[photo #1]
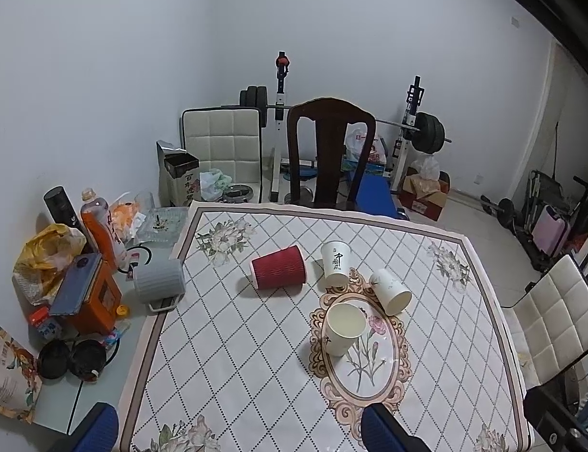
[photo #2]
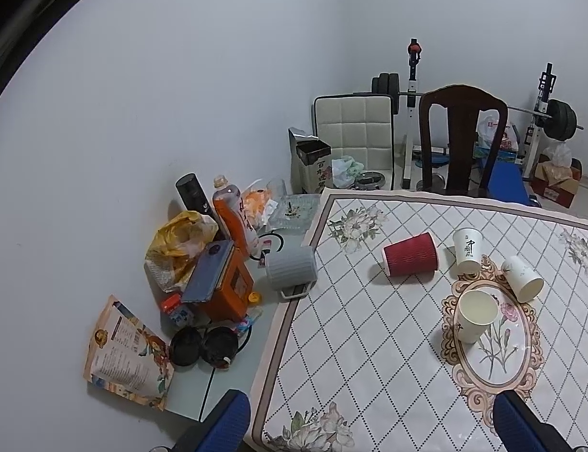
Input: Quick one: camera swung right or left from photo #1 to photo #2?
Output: left
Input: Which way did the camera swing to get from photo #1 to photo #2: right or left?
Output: left
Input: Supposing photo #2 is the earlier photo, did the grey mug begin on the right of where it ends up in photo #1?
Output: yes
